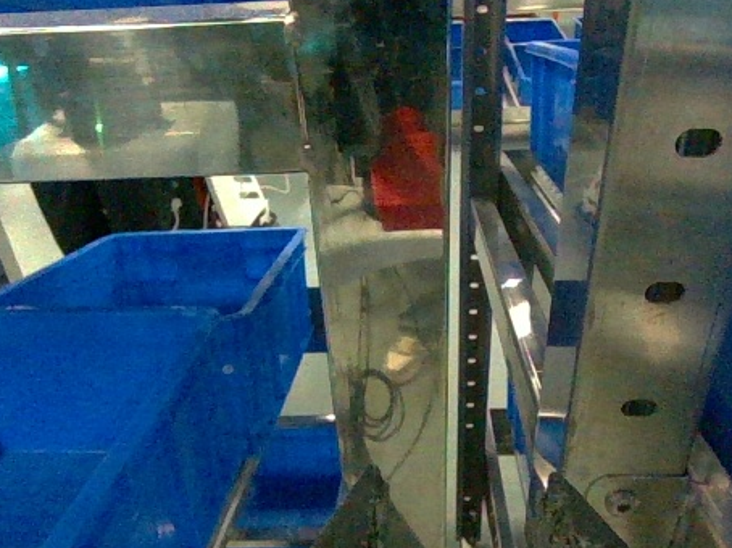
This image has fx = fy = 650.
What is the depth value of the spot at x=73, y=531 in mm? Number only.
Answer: 330
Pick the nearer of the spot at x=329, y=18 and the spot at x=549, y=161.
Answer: spot at x=329, y=18
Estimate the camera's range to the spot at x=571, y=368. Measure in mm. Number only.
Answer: 241
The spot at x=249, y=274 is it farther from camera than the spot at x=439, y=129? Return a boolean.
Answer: True
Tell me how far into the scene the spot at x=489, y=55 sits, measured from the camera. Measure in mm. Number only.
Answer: 832
